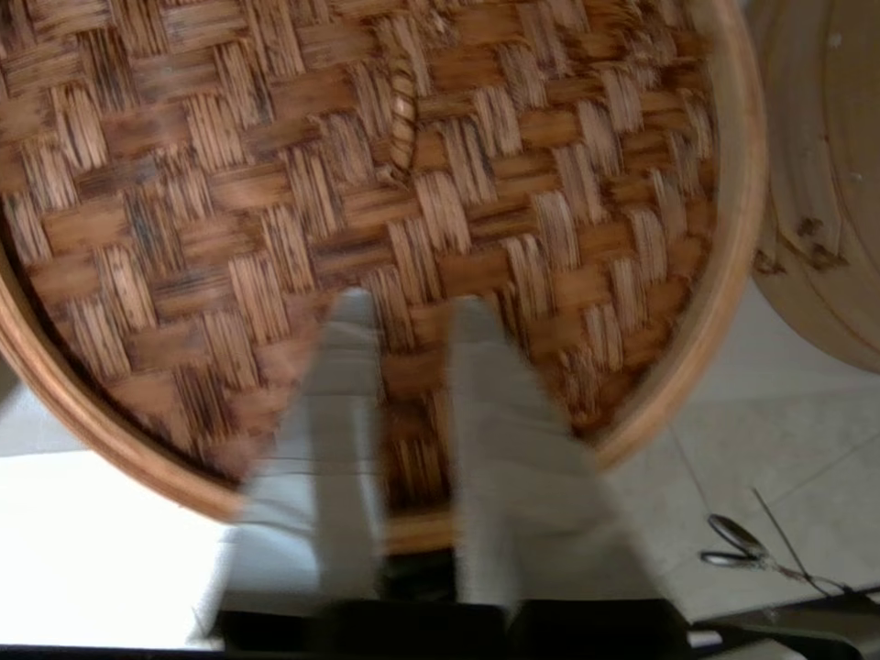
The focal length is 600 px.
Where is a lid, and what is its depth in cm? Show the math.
Position in the image: (342, 184)
Edges: (8, 256), (709, 256)
Size in the image = 709 - 8 = 701 px
Actual size: about 24.1 cm
Depth = focal length * actual size / size in the image = 600 * 24.1 / 701 = 20.6 cm
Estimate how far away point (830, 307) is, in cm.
27.2
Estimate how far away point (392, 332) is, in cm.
19.3
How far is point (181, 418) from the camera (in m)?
0.186
